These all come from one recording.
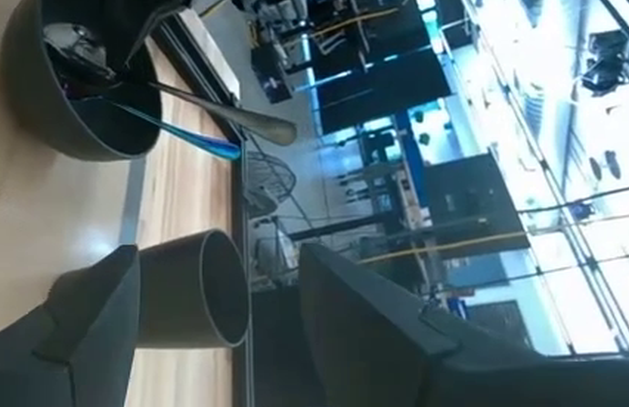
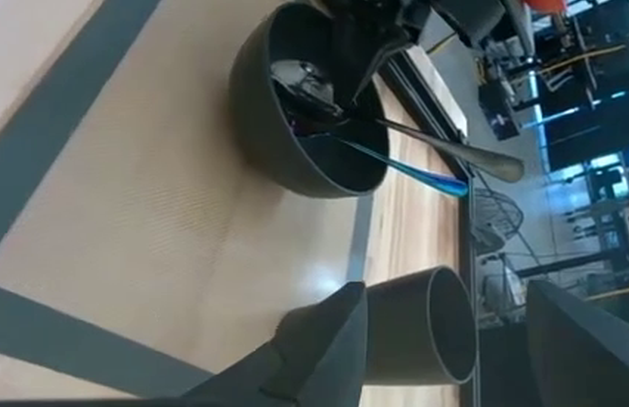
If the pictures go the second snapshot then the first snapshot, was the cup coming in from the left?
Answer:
no
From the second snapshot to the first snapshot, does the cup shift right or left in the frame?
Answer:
left
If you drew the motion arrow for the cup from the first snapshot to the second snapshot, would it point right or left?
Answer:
right
